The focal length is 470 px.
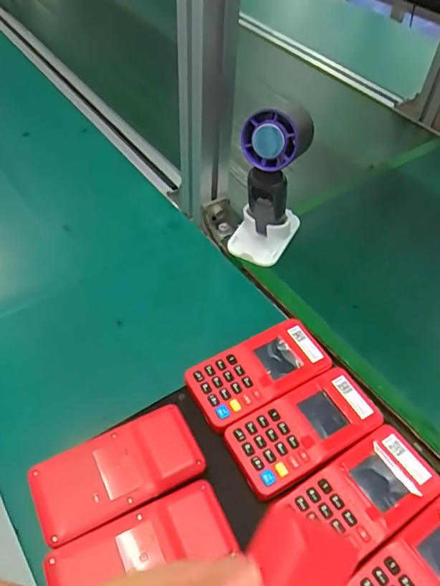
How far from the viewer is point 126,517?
33.0cm

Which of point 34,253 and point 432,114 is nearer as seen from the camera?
point 432,114

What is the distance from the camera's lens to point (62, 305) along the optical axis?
49.9 cm

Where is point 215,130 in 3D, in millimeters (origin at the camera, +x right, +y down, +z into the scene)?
(-5, -183, 528)

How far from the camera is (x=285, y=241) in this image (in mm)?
546

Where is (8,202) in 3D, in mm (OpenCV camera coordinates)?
(-443, -189, 978)

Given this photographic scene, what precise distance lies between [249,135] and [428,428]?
0.31 m

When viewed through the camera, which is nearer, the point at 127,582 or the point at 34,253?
the point at 127,582

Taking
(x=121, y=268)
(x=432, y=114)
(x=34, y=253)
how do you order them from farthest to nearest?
1. (x=34, y=253)
2. (x=432, y=114)
3. (x=121, y=268)

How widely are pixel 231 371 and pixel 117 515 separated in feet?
0.47

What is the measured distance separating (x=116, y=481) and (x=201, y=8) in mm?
420

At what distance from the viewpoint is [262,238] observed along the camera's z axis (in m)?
0.54

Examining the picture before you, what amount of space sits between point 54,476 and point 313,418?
0.670 feet

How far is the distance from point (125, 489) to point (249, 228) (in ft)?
1.03

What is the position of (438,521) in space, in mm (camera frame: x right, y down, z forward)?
(155, 162, 332)

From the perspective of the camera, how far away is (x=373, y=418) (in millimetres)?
384

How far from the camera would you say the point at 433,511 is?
336 millimetres

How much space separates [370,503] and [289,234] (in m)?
0.31

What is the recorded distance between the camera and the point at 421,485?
0.35 meters

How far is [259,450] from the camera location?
14.38 inches

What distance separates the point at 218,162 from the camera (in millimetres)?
546

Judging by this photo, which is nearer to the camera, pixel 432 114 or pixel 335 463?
pixel 335 463

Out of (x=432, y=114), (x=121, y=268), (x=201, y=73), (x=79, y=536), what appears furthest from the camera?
(x=432, y=114)
